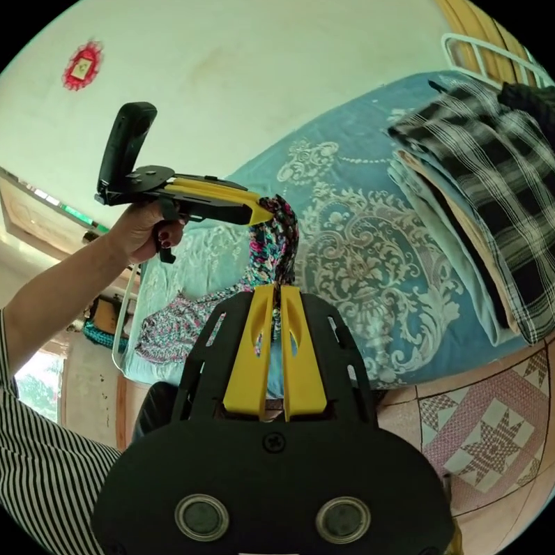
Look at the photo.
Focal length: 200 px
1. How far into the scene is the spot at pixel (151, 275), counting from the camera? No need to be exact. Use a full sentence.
In camera coordinates, the spot at pixel (151, 275) has a depth of 47 inches.
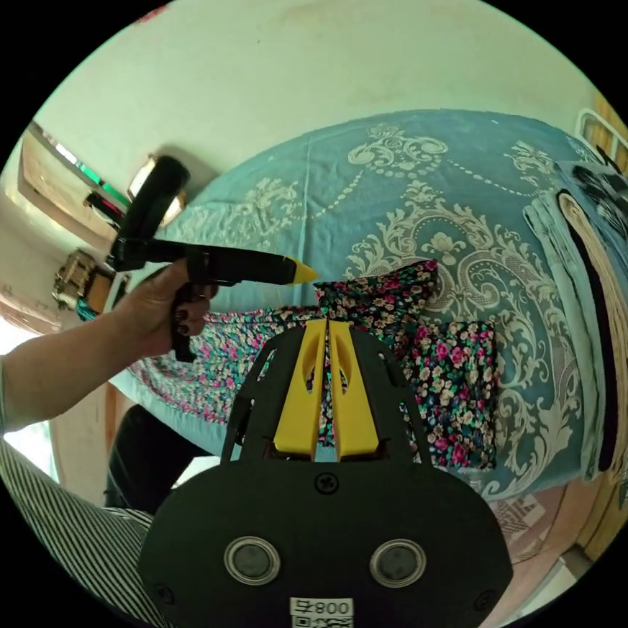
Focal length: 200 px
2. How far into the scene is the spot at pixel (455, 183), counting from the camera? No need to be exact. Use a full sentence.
In camera coordinates, the spot at pixel (455, 183) has a depth of 11 inches.
